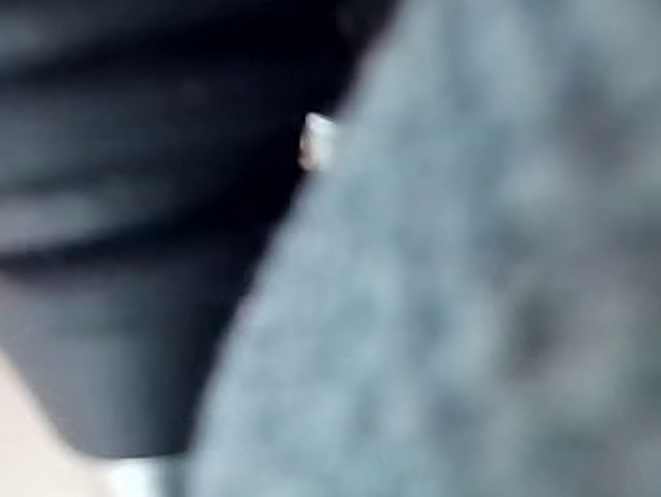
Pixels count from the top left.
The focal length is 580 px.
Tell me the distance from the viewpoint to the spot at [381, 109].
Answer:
Approximately 0.087 metres.
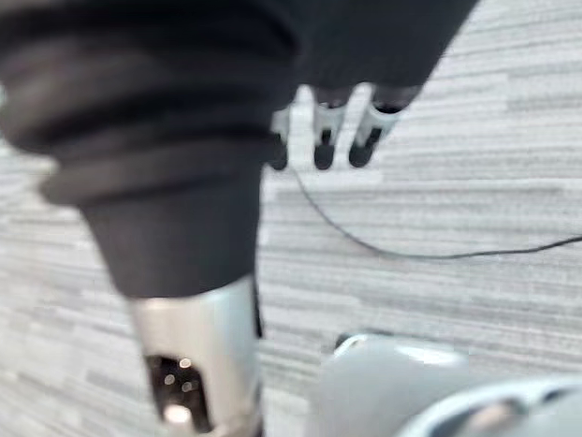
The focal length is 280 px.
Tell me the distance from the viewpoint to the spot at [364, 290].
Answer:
Approximately 0.551 metres.
